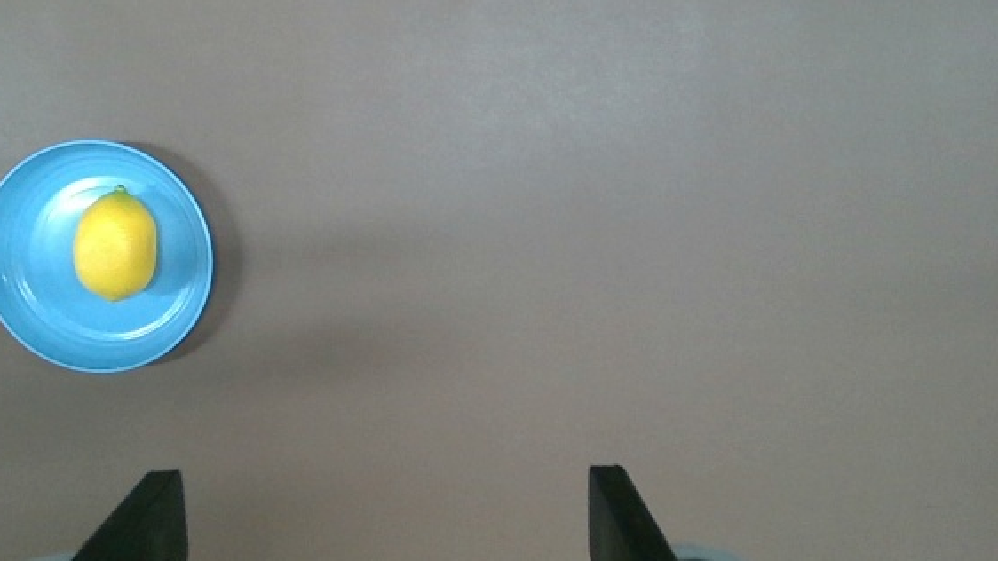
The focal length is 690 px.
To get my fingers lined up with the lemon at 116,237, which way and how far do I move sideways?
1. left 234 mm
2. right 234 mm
1

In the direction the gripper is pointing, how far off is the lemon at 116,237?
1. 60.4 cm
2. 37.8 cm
2

